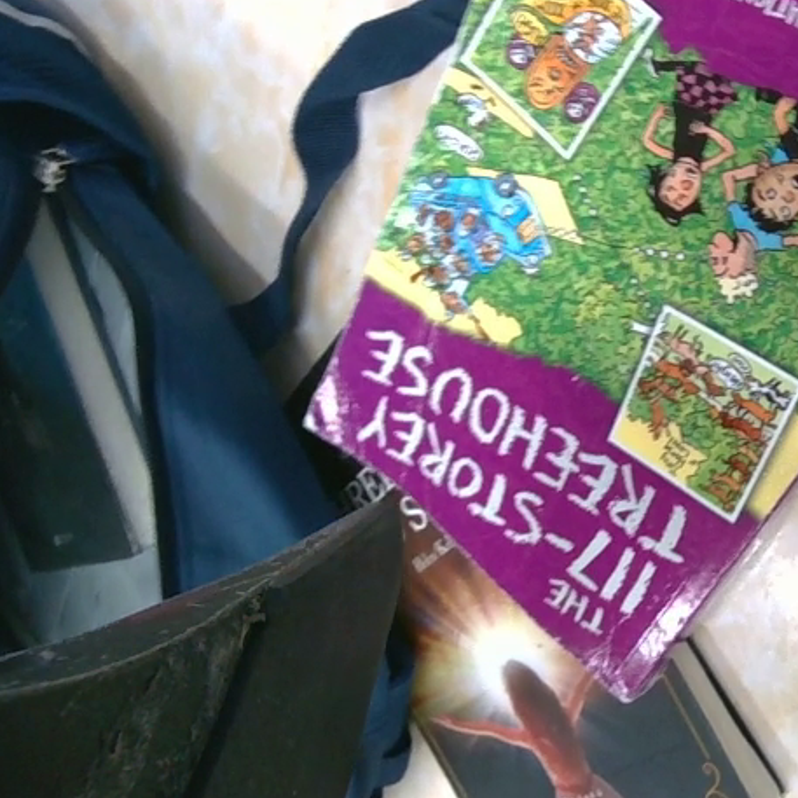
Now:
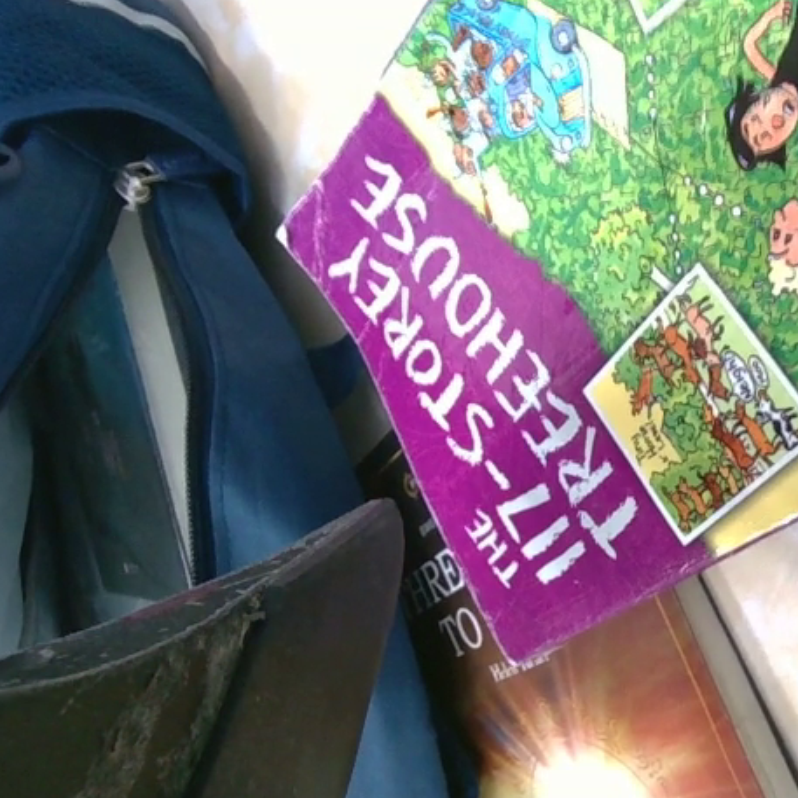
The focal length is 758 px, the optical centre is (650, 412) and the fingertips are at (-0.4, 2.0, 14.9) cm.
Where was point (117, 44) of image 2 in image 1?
[16, 44]
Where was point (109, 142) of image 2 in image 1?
[21, 129]
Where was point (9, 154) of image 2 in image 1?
out of view
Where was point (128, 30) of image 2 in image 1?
[21, 30]
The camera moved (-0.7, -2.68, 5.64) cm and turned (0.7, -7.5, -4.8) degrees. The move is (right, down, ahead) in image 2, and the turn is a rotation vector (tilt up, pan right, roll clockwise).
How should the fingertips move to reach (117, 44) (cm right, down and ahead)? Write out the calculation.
Match in image 1: (16, 44)
Lens distortion: small
With the camera's turn undone = (16, 44) rotated by (-0.7, 7.5, 4.8) degrees = (200, 45)
Disparity in x = 200 - 117 = 83 px
Pixels from centre = 200 - 650 = -450 px
Depth = (focal length · move right - pixels from centre · move ahead) / disparity = (758 · (-0.7) - (-450) · 5.64) / 83 = (-530.6 - (-2538)) / 83 = 2007.4 / 83 = 24.2 cm
Right of the camera ≈ -17.3 cm
Down from the camera ≈ -11.9 cm
Offset = (right, down, depth) - fingertips = (-17.3, -11.9, 24.2) - (-0.4, 2.0, 14.9) = (-16.9, -13.9, 9.3) cm
Would closing now pinch that exact spot? no
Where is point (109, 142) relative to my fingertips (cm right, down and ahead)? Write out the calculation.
Match in image 1: (21, 129)
Lens distortion: small
With the camera's turn undone = (21, 129) rotated by (-0.7, 7.5, 4.8) degrees = (197, 121)
Disparity in x = 197 - 109 = 88 px
Pixels from centre = 197 - 650 = -453 px
Depth = (focal length · move right - pixels from centre · move ahead) / disparity = (758 · (-0.7) - (-453) · 5.64) / 88 = (-530.6 - (-2554.92)) / 88 = 2024.32 / 88 = 23.0 cm
Right of the camera ≈ -16.7 cm
Down from the camera ≈ -8.3 cm
Offset = (right, down, depth) - fingertips = (-16.7, -8.3, 23.0) - (-0.4, 2.0, 14.9) = (-16.3, -10.3, 8.1) cm
Would closing now pinch that exact spot? no
